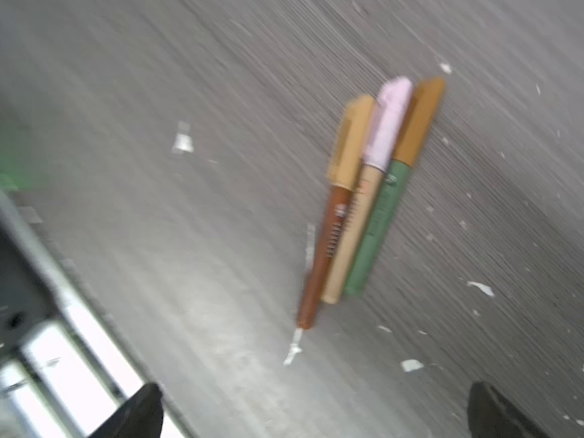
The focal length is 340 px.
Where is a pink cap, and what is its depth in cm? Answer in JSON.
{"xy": [396, 90], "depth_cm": 21.6}
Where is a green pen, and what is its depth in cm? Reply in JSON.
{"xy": [426, 96], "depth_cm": 21.4}
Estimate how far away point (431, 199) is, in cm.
21.5
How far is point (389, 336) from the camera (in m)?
0.20
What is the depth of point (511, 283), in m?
0.21
